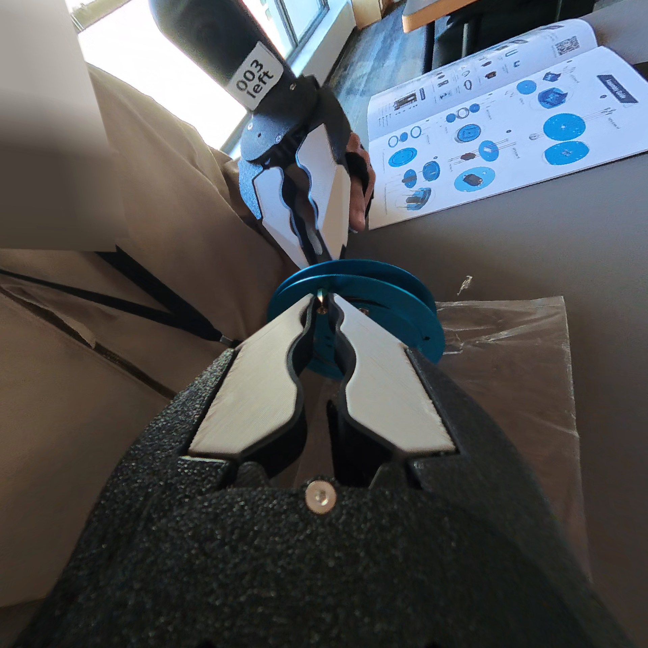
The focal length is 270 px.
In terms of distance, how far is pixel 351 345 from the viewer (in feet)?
0.316

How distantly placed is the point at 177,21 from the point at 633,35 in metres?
0.508

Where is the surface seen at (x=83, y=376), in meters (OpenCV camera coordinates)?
(-0.171, 0.037, 0.193)

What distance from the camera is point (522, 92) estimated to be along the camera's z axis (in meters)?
0.341

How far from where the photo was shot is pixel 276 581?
0.042 meters

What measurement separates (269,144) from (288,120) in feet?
0.068

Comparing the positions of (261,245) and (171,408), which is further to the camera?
(261,245)

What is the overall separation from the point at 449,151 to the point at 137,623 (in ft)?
1.455

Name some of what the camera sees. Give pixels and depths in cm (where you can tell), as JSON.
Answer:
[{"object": "brass standoff", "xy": [320, 294]}, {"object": "plastic bag", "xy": [508, 357], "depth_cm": 20.0}]

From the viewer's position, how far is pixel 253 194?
0.202 meters

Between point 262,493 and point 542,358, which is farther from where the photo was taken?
point 542,358

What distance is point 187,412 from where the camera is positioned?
0.072 m

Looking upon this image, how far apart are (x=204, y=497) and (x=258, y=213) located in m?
0.184

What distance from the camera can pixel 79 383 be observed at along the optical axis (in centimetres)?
19.1

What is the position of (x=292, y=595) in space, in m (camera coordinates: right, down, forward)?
(-0.005, 0.040, 0.040)

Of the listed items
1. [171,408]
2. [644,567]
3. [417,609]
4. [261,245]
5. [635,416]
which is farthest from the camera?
[261,245]

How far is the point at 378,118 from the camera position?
17.67 inches

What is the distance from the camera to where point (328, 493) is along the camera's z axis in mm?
53
